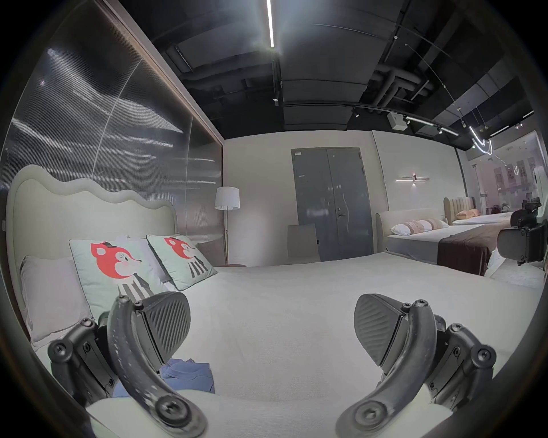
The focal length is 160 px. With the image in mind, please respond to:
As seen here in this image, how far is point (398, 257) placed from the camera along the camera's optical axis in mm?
1010

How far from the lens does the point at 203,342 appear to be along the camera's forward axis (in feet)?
1.107

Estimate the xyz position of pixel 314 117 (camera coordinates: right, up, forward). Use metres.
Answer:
(0.746, 1.894, 2.591)

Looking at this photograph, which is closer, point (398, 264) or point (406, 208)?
point (398, 264)

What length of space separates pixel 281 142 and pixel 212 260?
250.9 cm

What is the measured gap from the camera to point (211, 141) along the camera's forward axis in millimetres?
2592

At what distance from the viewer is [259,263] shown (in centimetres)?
280.9

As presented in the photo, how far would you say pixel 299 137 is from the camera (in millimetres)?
2978

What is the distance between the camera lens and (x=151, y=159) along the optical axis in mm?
1168

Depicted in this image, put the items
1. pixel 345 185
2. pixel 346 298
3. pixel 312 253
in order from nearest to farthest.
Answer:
pixel 346 298, pixel 312 253, pixel 345 185

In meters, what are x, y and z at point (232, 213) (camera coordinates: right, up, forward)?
(-0.768, 0.103, 2.915)

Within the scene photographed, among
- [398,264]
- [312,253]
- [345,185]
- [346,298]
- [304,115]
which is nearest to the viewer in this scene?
[346,298]

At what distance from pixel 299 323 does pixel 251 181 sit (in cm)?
277.2

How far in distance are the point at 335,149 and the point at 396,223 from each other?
1.870 metres

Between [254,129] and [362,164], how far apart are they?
233.3cm

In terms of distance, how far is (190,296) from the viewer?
0.672 meters

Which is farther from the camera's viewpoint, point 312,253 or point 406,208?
point 406,208

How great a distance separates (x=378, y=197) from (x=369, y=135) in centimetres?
143.5

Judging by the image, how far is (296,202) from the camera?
2902 mm

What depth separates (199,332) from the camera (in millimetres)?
390

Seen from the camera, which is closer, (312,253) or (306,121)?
(312,253)

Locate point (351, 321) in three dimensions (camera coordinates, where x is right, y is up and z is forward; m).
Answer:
(0.236, -0.316, 0.397)

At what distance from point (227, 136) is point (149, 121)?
2.203 metres
